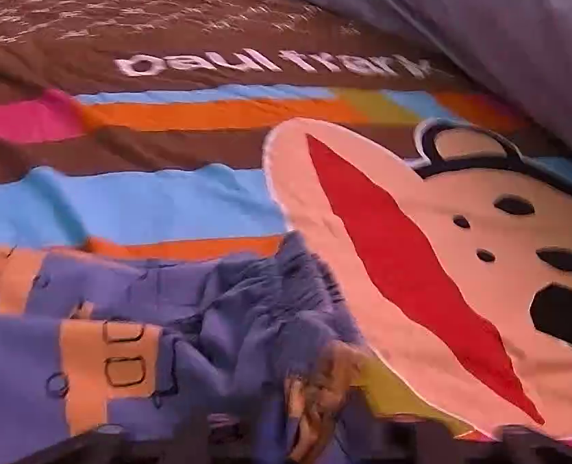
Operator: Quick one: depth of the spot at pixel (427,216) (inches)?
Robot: Roughly 14.2in
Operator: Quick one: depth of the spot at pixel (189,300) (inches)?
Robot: Roughly 7.7in
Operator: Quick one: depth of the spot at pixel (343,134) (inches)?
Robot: Roughly 17.6in
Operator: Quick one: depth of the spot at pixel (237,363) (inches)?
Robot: Roughly 6.2in
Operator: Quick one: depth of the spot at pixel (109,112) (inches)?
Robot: Roughly 16.8in
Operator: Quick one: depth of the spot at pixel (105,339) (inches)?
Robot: Roughly 6.7in
